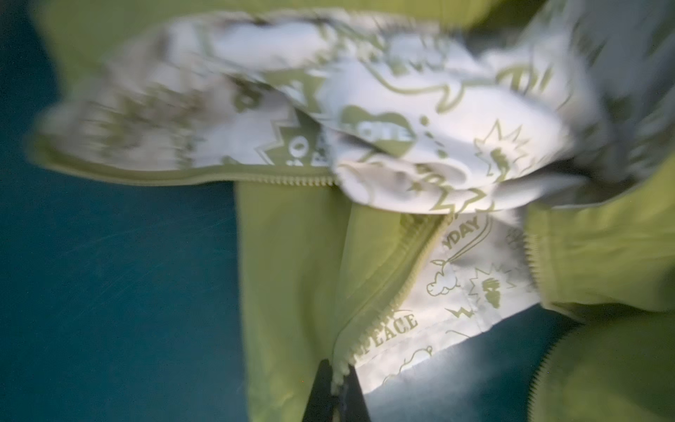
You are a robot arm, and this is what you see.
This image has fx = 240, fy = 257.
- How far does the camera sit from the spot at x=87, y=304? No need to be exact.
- 19 centimeters
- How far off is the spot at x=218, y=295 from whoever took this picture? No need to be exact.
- 18 centimeters
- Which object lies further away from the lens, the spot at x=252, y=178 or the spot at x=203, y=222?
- The spot at x=203, y=222
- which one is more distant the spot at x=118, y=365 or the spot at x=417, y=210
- The spot at x=118, y=365
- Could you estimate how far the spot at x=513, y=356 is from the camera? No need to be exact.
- 18 centimeters
